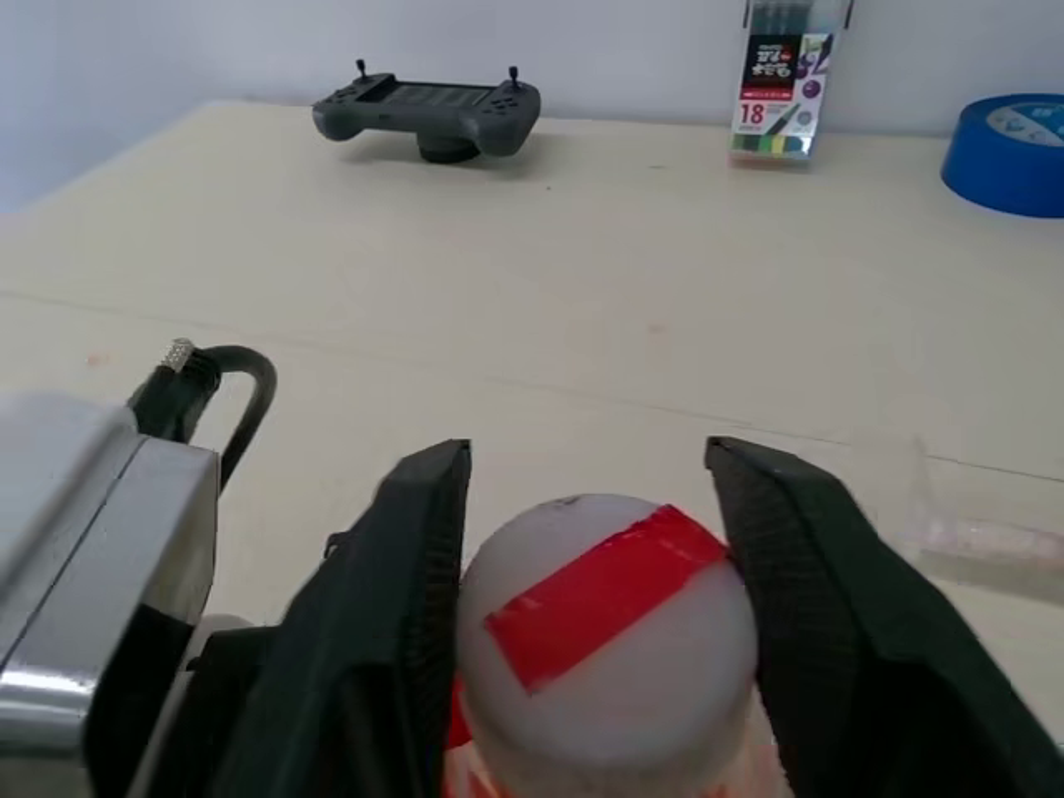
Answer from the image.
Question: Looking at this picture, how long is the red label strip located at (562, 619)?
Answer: About 3.0 centimetres

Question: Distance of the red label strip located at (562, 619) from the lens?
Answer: About 7.6 centimetres

